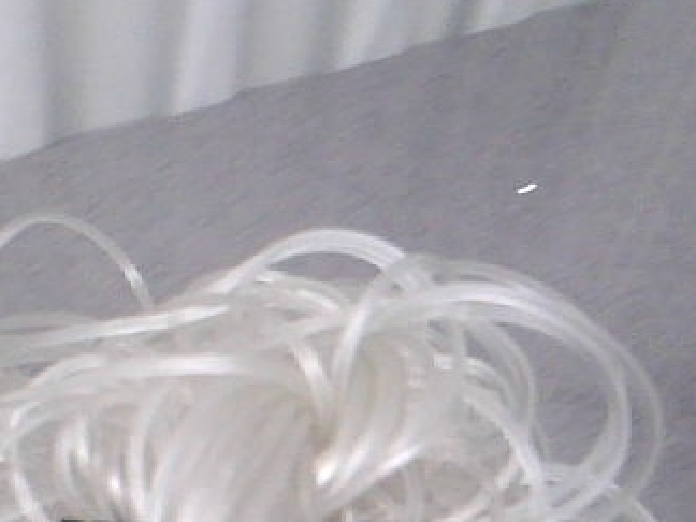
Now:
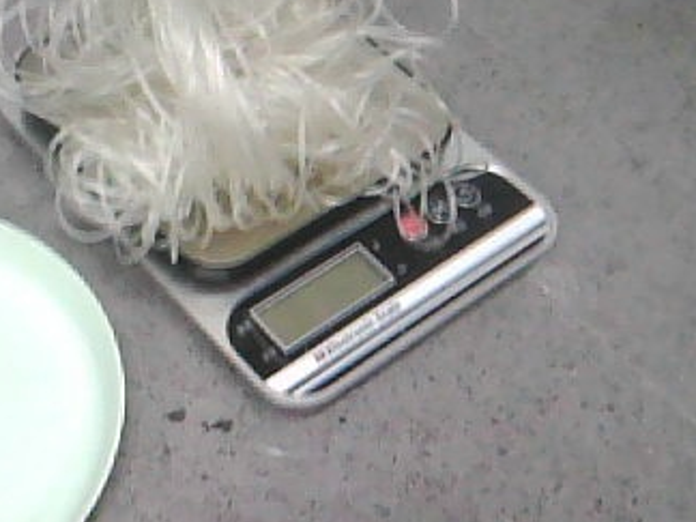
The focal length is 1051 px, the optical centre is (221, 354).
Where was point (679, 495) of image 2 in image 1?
out of view
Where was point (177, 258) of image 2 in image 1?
out of view
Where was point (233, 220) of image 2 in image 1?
out of view
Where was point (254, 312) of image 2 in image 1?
out of view
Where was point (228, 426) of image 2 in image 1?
out of view
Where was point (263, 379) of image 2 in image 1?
out of view
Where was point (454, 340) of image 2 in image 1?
out of view
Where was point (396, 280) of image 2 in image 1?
out of view
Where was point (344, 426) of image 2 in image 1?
out of view
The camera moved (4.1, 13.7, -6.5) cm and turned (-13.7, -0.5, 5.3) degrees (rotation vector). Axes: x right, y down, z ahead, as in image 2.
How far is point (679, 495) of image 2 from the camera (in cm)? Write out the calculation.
Match in image 1: out of view, so can't triangulate
Depth ~ 37.3 cm
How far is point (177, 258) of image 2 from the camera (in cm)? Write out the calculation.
Match in image 1: out of view, so can't triangulate
Depth ~ 37.4 cm
